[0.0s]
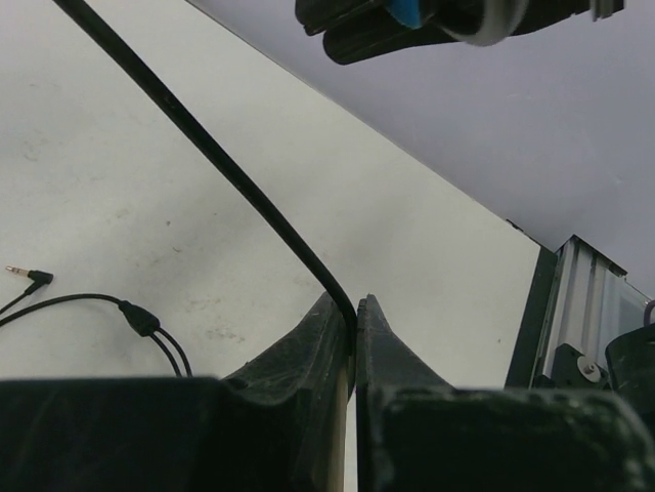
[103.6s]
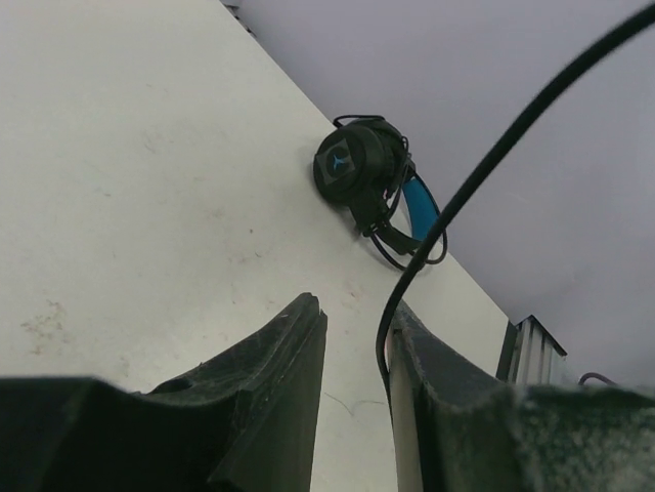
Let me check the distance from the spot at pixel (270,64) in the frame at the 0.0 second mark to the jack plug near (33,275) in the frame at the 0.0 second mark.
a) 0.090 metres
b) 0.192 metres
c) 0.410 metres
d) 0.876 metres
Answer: c
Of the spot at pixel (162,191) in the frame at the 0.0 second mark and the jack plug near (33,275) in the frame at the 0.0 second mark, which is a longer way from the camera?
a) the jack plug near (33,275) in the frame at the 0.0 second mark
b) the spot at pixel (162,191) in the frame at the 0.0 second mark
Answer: b
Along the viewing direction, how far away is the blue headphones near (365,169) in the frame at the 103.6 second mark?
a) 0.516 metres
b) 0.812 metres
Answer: a
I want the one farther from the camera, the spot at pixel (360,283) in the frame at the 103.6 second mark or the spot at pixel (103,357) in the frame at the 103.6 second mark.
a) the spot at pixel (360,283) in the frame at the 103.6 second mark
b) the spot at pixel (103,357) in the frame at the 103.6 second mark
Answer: a
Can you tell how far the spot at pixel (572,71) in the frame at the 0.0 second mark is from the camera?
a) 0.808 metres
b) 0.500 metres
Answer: b
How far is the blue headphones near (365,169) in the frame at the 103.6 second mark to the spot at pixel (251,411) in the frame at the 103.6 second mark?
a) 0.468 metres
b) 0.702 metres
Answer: a
